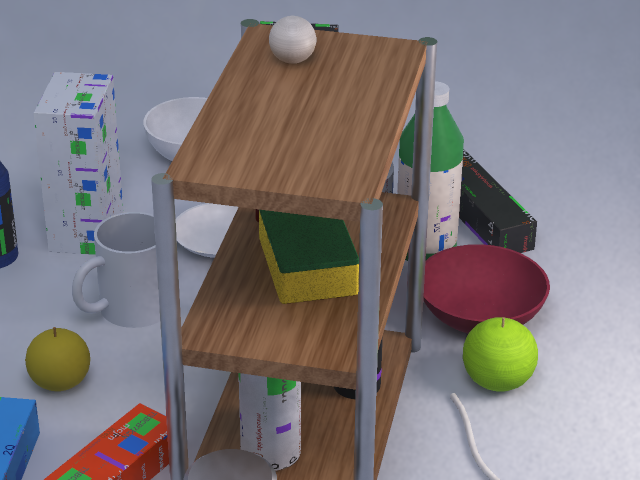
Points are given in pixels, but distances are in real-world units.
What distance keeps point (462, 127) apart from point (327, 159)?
0.73 metres

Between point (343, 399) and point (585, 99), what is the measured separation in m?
0.68

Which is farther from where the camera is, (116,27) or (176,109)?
(116,27)

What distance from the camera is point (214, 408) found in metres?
1.48

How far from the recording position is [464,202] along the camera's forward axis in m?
1.73

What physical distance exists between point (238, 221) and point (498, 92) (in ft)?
2.17

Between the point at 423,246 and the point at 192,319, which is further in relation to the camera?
the point at 423,246

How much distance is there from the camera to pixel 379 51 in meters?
1.35

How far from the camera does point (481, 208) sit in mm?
1695

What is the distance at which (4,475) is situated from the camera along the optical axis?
1340 millimetres

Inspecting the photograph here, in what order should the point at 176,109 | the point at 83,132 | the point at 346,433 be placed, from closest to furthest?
the point at 346,433
the point at 83,132
the point at 176,109

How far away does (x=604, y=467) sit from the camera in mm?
1413

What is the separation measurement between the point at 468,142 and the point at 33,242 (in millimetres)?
533

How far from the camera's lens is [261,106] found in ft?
4.17

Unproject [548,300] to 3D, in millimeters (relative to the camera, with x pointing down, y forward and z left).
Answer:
(62, 1622, -235)

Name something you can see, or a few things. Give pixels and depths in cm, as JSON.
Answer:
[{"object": "bowl", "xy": [483, 285], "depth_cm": 162.9}, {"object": "mug", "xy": [123, 271], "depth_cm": 154.0}]

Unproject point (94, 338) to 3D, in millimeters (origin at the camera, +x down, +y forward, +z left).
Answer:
(98, 1564, 223)

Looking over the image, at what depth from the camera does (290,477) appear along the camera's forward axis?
1376 mm
